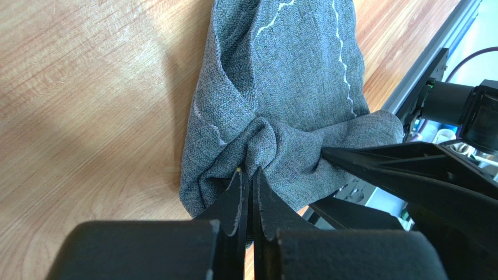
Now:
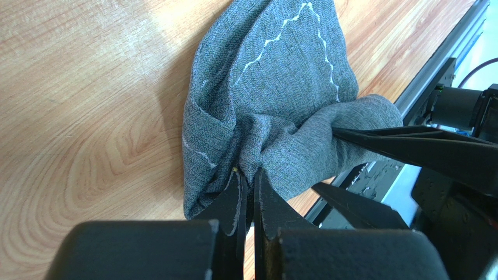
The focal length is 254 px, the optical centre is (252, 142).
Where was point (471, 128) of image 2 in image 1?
[460, 125]
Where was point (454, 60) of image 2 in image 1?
[447, 50]
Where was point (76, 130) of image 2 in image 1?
[25, 220]
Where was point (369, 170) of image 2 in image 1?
hidden
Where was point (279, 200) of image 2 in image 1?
on the gripper
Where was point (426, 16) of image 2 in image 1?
[420, 12]
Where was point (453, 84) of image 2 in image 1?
[445, 74]
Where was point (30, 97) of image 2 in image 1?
out of view
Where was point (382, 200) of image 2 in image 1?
[369, 197]
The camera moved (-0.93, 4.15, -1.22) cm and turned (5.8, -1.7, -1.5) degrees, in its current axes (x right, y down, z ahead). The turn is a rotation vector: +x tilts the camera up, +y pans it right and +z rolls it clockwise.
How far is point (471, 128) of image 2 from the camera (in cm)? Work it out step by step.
Same point in image 1: (460, 125)
Lens distortion: small
Without the rotation = (460, 125) rotated by (-5.8, 1.7, 1.5) degrees = (473, 156)
Disparity in y = 156 - 128 = 28 px
Pixels from centre = 156 - 142 = 14 px
Depth = (focal length * move down - pixels from centre * move ahead) / disparity = (254 * 4.15 - 14 * (-1.22)) / 28 = (1054.1 - (-17.08)) / 28 = 1071.18 / 28 = 38.3 cm
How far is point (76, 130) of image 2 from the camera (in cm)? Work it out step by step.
Same point in image 1: (25, 220)
Lens distortion: small
Without the rotation = (25, 220) rotated by (-5.8, 1.7, 1.5) degrees = (28, 241)
Disparity in y = 241 - 130 = 111 px
Pixels from centre = 241 - 142 = 99 px
Depth = (focal length * move down - pixels from centre * move ahead) / disparity = (254 * 4.15 - 99 * (-1.22)) / 111 = (1054.1 - (-120.78)) / 111 = 1174.88 / 111 = 10.6 cm
